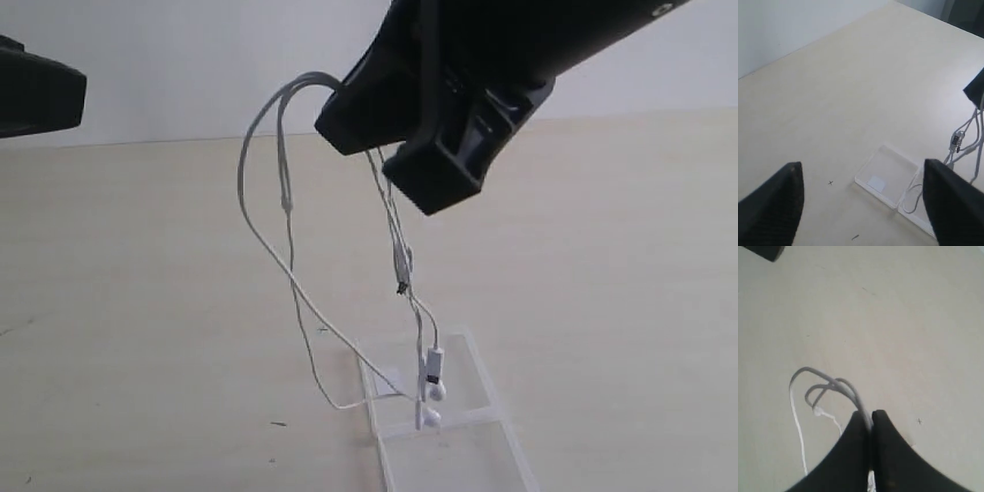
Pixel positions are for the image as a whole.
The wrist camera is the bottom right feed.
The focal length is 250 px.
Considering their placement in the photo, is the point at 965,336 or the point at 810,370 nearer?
the point at 810,370

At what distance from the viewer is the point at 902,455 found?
0.260 feet

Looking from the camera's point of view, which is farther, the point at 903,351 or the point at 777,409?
the point at 903,351

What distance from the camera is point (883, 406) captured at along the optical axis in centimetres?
46.1

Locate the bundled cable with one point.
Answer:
(830, 385)

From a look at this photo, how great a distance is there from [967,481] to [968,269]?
0.497m

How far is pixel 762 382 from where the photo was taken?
46.5cm

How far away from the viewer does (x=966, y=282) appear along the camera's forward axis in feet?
2.022

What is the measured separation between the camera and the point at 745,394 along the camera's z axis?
45.4 cm

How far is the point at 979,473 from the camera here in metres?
0.426

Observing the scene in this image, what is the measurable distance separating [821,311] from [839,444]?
487mm

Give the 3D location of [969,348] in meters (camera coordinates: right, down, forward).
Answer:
(0.229, -0.043, 0.532)

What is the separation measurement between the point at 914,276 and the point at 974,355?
9.37 inches

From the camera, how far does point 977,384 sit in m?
0.496

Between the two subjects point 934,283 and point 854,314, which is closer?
point 854,314

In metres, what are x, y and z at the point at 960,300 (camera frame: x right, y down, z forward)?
(0.233, -0.161, 0.589)

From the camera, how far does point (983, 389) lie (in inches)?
19.42

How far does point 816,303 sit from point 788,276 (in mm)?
101
